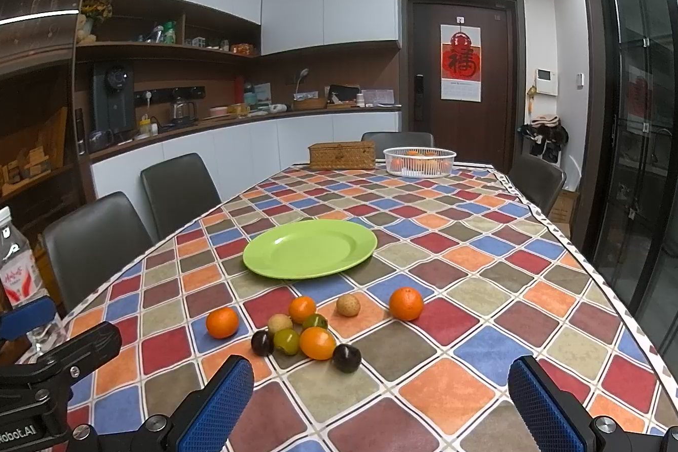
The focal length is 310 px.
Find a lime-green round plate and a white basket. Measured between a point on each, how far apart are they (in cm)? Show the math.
Lime-green round plate: at (310, 248), depth: about 51.7 cm
White basket: at (403, 161), depth: about 100.4 cm
Difference in the image plane: about 37.0 cm
Depth difference = 100.4 - 51.7 = 48.7 cm
Distance = sqrt(difference in the image plane^2 + depth difference^2) = sqrt(37.0^2 + 48.7^2) = 61.2 cm
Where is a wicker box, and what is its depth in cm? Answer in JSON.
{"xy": [324, 154], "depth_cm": 112.7}
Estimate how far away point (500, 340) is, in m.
0.319
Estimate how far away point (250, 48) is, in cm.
178.5
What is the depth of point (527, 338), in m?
0.318
